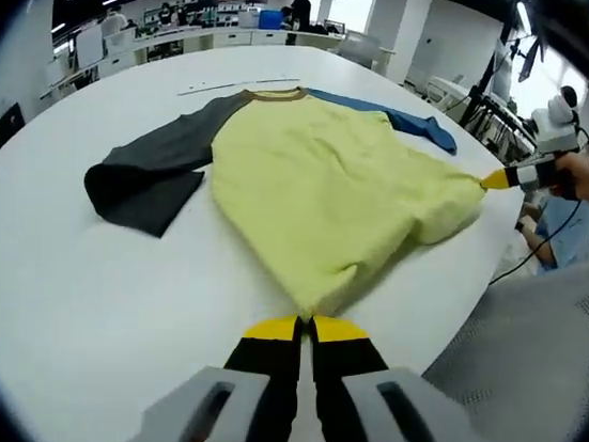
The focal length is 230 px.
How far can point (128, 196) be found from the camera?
191mm

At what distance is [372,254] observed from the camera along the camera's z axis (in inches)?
6.39

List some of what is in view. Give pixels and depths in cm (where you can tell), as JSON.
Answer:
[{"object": "raglan shirt", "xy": [324, 188], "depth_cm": 23.1}, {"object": "white desk", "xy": [67, 311]}, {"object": "brown collar", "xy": [277, 95], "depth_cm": 38.4}]

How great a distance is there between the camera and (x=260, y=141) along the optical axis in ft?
0.907

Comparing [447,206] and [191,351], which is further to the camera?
[447,206]

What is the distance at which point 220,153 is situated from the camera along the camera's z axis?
0.253 meters

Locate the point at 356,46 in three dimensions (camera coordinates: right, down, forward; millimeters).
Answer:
(752, -2182, 2110)

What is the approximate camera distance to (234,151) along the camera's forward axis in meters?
0.258

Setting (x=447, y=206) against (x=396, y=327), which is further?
(x=447, y=206)

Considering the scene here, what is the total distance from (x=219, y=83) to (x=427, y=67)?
5.284m

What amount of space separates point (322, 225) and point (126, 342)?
193 millimetres

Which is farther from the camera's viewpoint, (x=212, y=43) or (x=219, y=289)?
(x=212, y=43)

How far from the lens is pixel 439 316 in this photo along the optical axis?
0.162m

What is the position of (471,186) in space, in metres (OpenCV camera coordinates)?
(0.260, -0.051, 0.253)

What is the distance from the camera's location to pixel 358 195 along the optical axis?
0.220 meters

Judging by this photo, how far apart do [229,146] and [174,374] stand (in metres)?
0.249

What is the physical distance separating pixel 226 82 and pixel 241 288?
466 millimetres

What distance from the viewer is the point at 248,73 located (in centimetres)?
48.7
